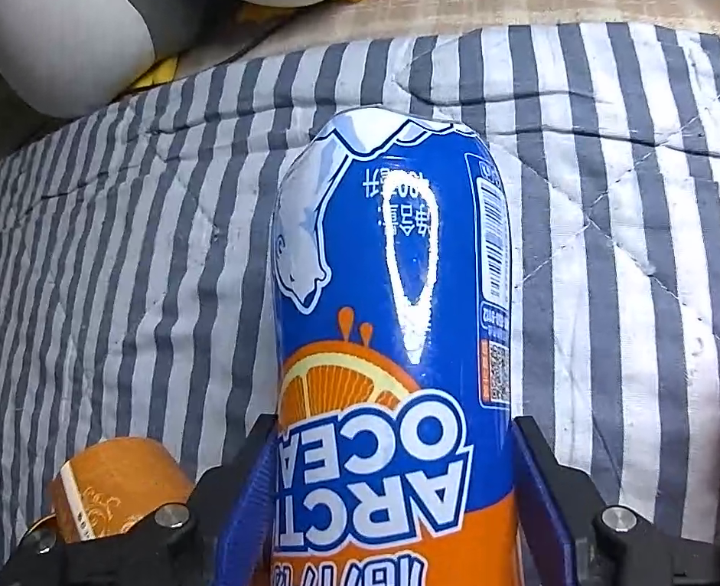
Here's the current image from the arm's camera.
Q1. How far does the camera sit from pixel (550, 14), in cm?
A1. 18.6 cm.

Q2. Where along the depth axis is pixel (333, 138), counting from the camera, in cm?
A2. 11.0 cm.

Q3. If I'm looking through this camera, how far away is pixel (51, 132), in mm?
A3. 319 mm.

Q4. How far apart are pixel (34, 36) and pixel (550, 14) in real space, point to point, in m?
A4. 0.326 m.

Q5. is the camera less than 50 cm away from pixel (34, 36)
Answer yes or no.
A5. Yes.

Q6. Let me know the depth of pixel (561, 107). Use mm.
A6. 167 mm.

